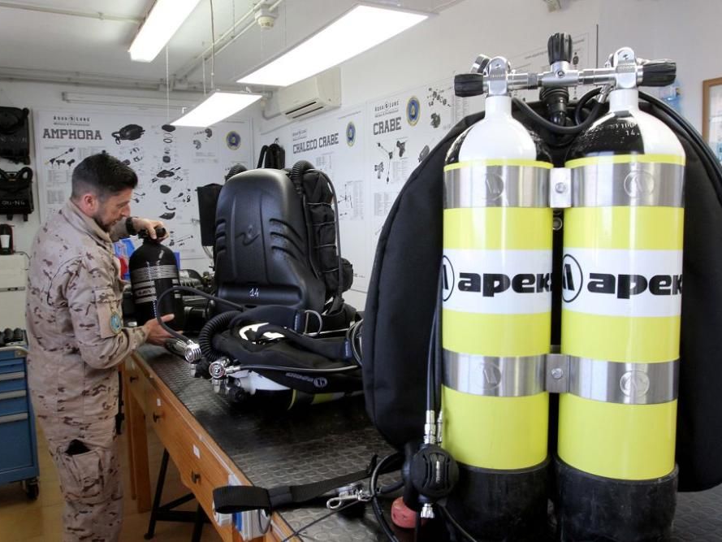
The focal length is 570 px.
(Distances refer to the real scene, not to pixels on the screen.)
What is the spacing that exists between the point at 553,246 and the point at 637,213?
137 millimetres

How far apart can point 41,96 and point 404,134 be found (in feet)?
13.8

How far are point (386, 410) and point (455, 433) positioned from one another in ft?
0.40

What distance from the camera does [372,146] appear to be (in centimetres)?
511

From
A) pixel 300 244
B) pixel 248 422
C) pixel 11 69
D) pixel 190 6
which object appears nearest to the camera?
pixel 248 422

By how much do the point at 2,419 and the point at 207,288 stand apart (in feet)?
4.23

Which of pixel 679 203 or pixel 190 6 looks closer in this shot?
pixel 679 203

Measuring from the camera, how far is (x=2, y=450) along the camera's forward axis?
2.96 meters

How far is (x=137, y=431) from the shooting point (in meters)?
2.70

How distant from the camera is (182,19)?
3412mm

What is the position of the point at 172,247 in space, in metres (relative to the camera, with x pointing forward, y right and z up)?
(6.68, -2.23, 0.28)

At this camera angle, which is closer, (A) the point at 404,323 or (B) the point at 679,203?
(B) the point at 679,203

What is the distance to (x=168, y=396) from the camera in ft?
5.57

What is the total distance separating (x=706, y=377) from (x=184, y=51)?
5661mm

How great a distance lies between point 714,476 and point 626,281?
0.34m

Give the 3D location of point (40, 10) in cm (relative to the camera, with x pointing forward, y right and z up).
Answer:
(420, -239, 194)

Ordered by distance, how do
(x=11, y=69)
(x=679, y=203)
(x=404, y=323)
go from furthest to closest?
(x=11, y=69)
(x=404, y=323)
(x=679, y=203)

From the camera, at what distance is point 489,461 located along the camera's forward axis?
2.45 ft

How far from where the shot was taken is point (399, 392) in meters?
0.85

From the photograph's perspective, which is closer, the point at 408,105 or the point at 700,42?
the point at 700,42

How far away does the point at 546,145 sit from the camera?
795mm

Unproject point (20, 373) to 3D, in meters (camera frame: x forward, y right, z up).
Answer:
(2.97, -1.80, -0.54)

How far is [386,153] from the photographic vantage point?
490 cm
